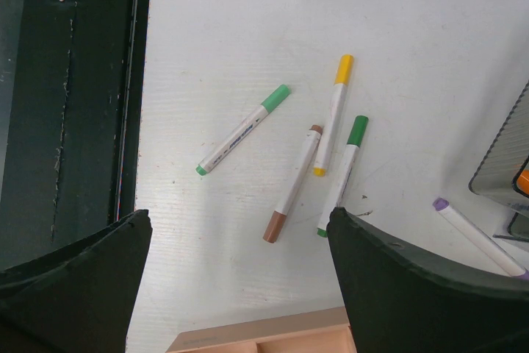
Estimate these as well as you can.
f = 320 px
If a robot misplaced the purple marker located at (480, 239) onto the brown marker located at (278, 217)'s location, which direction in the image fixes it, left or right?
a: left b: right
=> b
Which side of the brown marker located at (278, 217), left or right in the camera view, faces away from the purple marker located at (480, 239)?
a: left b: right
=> a
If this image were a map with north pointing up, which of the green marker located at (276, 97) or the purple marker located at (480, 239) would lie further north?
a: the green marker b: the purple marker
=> a
